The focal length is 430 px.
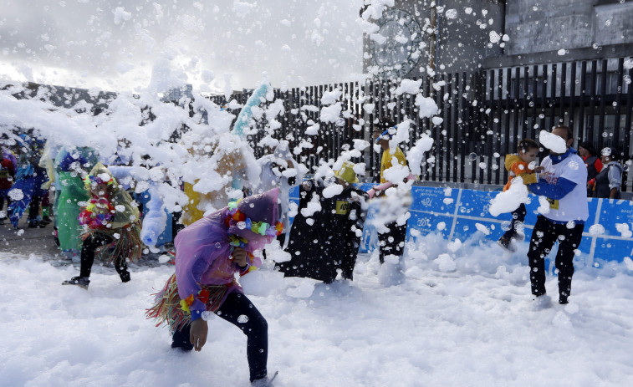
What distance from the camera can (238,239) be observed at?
2.51 metres

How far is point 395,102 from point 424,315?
609 centimetres

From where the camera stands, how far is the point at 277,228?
8.12 ft

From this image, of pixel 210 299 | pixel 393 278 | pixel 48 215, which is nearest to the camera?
pixel 210 299

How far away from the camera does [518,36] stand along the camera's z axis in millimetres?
16578

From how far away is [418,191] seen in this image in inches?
263

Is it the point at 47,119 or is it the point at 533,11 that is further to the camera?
the point at 533,11

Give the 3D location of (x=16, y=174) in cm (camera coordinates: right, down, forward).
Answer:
(-576, -37, 823)

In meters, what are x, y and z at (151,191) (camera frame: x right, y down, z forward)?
(-1.88, -0.02, 4.91)

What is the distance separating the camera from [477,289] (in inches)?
195

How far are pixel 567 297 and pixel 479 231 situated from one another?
6.02ft

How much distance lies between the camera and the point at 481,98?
333 inches

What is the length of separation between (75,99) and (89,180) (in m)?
12.0

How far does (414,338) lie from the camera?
3.56m

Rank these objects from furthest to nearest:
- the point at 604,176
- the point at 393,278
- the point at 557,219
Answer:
the point at 604,176, the point at 393,278, the point at 557,219

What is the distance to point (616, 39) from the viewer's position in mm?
14766

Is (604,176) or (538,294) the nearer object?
(538,294)

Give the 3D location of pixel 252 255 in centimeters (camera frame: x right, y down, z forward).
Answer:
(-40, 39, 268)

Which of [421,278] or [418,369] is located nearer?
[418,369]

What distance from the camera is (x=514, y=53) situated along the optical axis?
16.6 meters

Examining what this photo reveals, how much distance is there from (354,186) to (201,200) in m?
1.76

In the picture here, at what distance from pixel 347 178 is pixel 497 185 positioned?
4267 millimetres

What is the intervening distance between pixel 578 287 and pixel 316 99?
23.4ft
